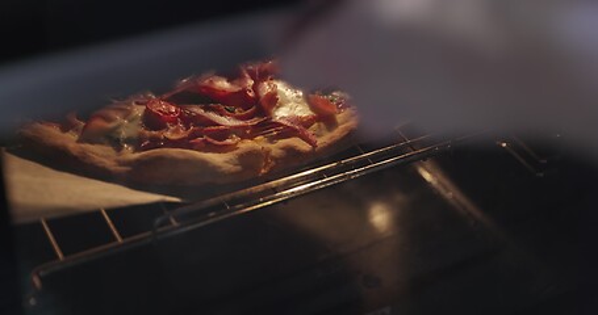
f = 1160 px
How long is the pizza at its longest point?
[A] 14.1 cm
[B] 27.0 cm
[B] 27.0 cm
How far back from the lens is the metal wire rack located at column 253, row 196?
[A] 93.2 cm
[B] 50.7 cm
[A] 93.2 cm
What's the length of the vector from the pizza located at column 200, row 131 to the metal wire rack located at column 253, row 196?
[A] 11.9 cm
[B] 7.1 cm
[B] 7.1 cm
